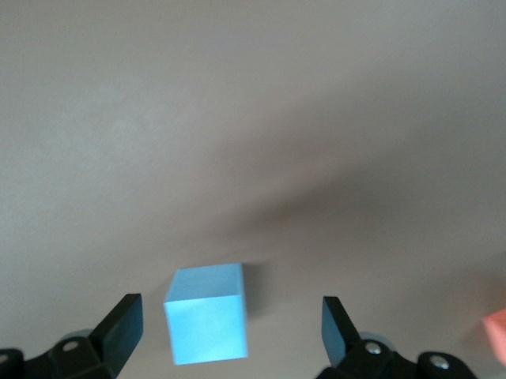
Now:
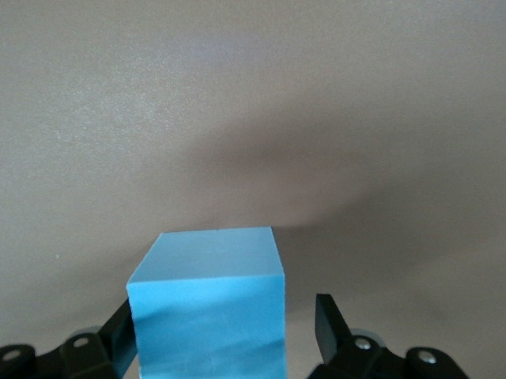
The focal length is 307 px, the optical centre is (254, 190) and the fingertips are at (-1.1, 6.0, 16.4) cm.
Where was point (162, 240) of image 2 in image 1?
[179, 274]
